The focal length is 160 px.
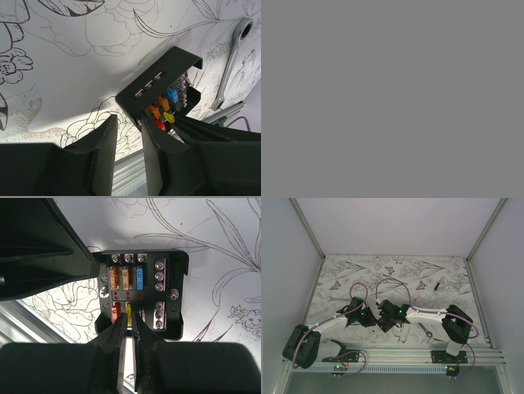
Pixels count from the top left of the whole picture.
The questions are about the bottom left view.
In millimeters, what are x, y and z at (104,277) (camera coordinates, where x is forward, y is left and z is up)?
(158, 27, 19)

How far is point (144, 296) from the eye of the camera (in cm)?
15.2

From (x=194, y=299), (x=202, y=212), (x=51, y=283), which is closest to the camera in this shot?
(x=51, y=283)

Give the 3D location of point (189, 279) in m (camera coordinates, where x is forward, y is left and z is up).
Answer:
(0.167, -0.060, 0.018)

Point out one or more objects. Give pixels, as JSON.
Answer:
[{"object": "yellow fuse", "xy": [128, 310]}]

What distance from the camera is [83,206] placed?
0.522 ft

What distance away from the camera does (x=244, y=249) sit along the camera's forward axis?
0.490ft

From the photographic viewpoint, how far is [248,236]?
14.6 centimetres

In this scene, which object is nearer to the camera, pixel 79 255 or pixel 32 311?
pixel 79 255

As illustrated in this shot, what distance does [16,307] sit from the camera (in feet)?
0.714

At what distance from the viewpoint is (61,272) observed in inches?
4.70

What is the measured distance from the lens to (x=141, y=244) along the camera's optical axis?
163 millimetres

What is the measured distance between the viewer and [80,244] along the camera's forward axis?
117mm

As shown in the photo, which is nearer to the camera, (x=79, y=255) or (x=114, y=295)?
(x=79, y=255)

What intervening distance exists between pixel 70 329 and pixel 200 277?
0.173m

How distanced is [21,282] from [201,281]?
15.6 centimetres

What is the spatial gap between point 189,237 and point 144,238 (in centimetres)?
4.4

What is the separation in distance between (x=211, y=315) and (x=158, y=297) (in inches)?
2.79
